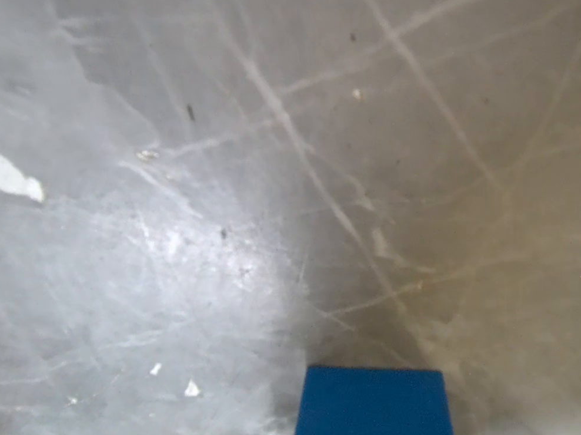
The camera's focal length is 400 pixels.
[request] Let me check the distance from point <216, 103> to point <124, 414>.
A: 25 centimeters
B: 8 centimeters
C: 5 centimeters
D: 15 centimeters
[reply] B
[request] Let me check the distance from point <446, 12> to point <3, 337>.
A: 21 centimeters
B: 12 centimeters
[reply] B
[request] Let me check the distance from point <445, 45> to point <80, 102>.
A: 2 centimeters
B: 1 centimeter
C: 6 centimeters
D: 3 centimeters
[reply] C
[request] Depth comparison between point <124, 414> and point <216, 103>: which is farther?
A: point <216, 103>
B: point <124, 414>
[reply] B
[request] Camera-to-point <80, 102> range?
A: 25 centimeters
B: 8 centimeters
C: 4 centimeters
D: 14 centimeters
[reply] B
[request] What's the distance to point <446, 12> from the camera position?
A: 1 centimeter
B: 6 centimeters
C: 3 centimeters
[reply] B
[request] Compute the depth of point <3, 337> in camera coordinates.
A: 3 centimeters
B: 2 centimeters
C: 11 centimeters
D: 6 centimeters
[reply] C
